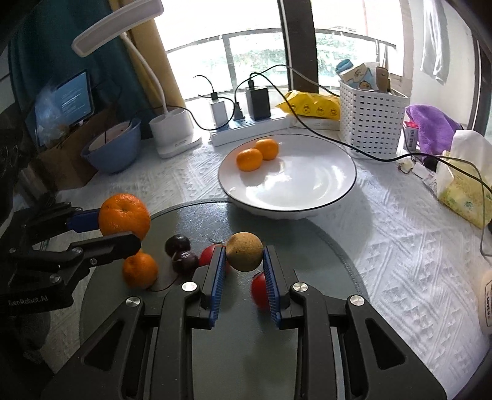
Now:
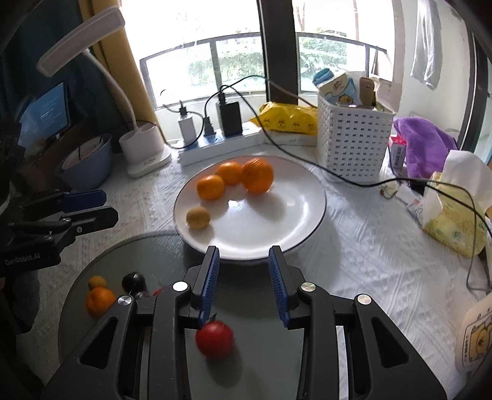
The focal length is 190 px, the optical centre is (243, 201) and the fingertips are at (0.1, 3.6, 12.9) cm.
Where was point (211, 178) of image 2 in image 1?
[251, 151]
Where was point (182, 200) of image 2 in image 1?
[222, 171]
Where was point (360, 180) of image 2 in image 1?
[381, 156]
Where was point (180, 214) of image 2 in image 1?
[224, 180]
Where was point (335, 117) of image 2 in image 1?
[358, 99]
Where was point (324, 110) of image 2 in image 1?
[347, 94]
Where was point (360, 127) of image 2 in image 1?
[379, 109]
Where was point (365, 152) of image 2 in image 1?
[384, 132]
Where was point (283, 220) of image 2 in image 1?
[319, 185]
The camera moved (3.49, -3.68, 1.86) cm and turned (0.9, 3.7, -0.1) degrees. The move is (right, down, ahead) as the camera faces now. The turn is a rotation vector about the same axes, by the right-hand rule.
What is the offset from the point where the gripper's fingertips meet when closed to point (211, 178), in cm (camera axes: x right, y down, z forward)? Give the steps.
Same point in image 1: (251, 151)
Lens distortion: small
Without the rotation = (251, 151) rotated by (-0.9, -3.7, 0.1) degrees = (239, 154)
Disparity in x = 239 - 211 = 28 px
Pixels from centre = 239 - 243 = -4 px
Depth = (focal length * move right - pixels from centre * move ahead) / disparity = (190 * 3.49 - (-4) * 1.86) / 28 = (663.1 - (-7.44)) / 28 = 670.54 / 28 = 23.9 cm
Right of the camera: about -4.2 cm
Down from the camera: about -2.8 cm
From the fingertips = (right, down, depth) - fingertips = (-4.2, -2.8, 23.9) - (0.1, 3.6, 12.9) = (-4.3, -6.4, 11.0) cm
Between the fingers? no
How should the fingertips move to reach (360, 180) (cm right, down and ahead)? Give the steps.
Same point in image 1: (381, 156)
Lens distortion: too large to triangulate
Depth: about 24.4 cm
Right of the camera: about 17.6 cm
Down from the camera: about -3.1 cm
From the fingertips = (right, down, depth) - fingertips = (17.6, -3.1, 24.4) - (0.1, 3.6, 12.9) = (17.5, -6.7, 11.5) cm
Between the fingers? no
